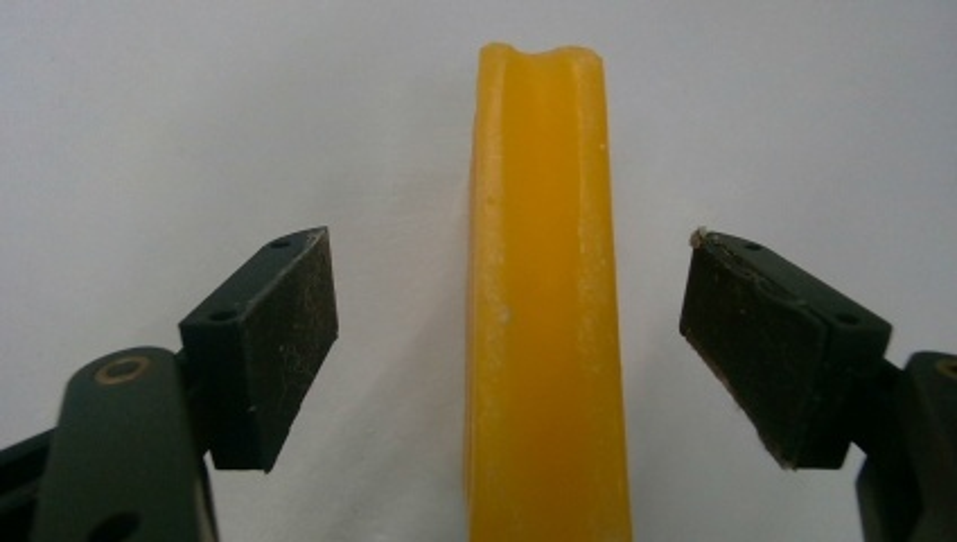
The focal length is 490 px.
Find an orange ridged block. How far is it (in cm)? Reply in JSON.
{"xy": [547, 464], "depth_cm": 9.3}
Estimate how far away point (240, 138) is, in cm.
17.9
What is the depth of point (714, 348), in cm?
9.6
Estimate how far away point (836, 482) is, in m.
0.158
